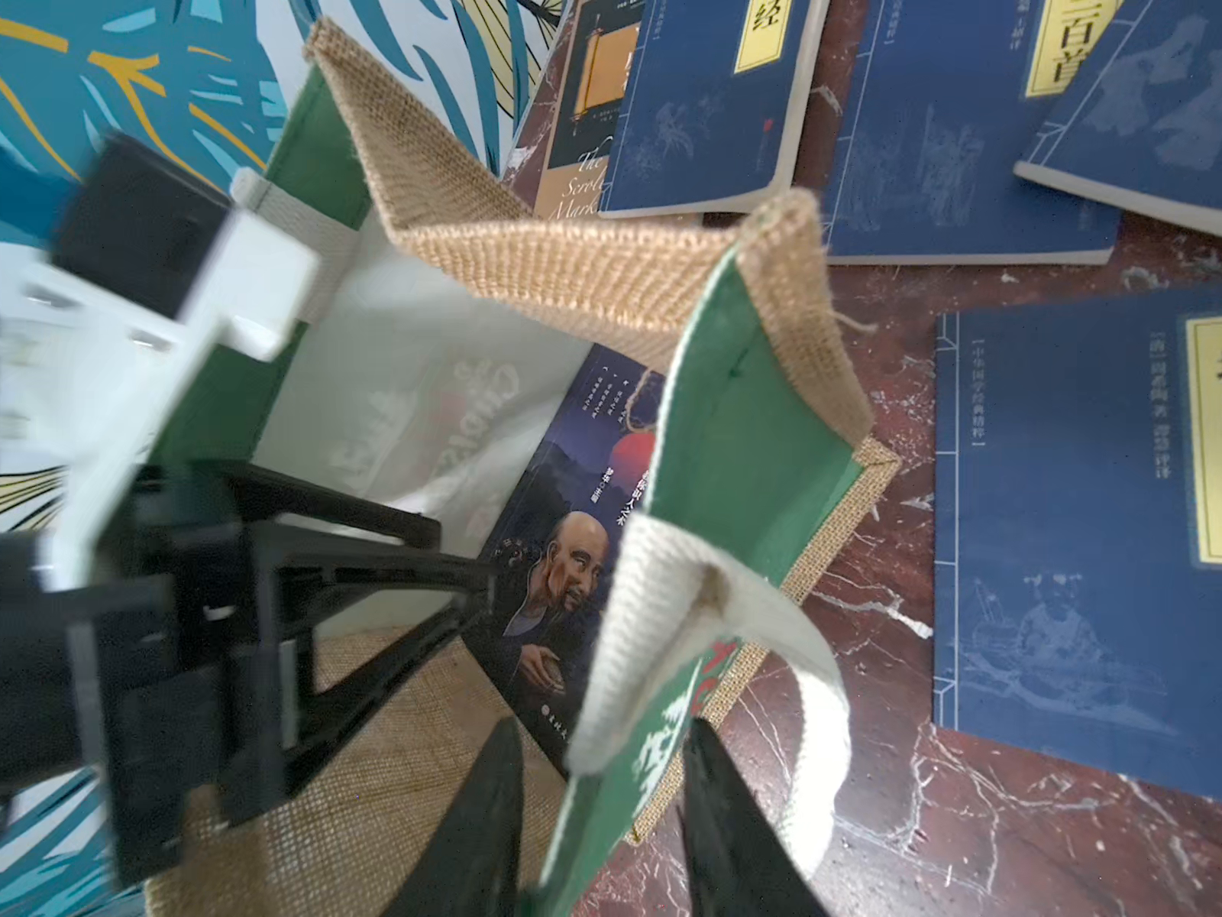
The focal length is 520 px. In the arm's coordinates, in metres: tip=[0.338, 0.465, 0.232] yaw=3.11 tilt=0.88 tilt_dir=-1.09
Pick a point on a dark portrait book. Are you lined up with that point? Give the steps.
Dark portrait book: pixel (569, 556)
Spot straight below the gripper: (804, 656)
Gap right in the picture ≈ -0.124 m
Gap up in the picture ≈ 0.050 m
Picture right, in the arm's axes = (cos(yaw), sin(yaw)) = (cos(3.11), sin(3.11)) = (-1.000, 0.032)
Picture up, in the arm's axes = (-sin(yaw), cos(yaw)) = (-0.032, -1.000)
Move = gap right × picture right + gap up × picture up = -0.124 × (-1.000, 0.032) + 0.050 × (-0.032, -1.000) = (0.122, -0.054) m
Goal = tip + move = (0.338, 0.465) + (0.122, -0.054) = (0.460, 0.411) m
Distance to move = √(0.122² + (-0.054)²) = 0.133 m
Lined up (within 0.02 m)? 0.133 ≥ 0.02, so no
